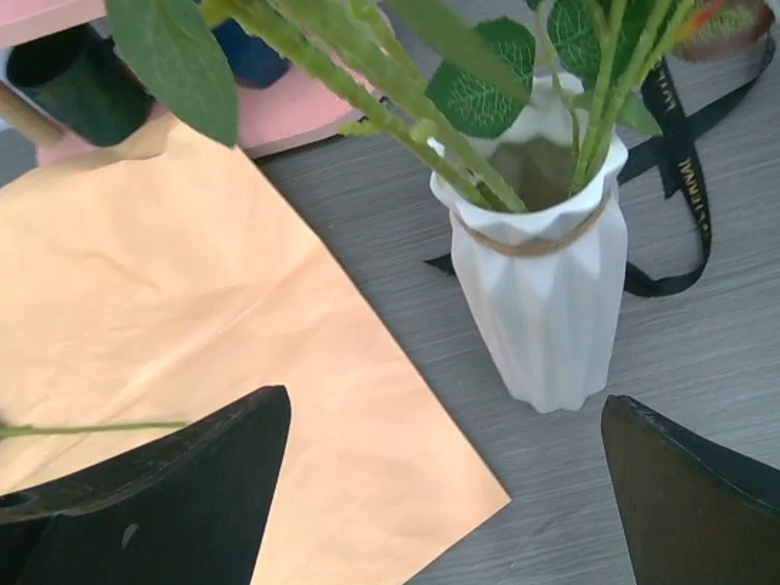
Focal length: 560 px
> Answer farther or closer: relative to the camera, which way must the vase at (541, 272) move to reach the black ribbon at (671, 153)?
farther
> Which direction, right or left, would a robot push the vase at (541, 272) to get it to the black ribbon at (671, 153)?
right
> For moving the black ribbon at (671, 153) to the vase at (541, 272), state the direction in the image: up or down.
down
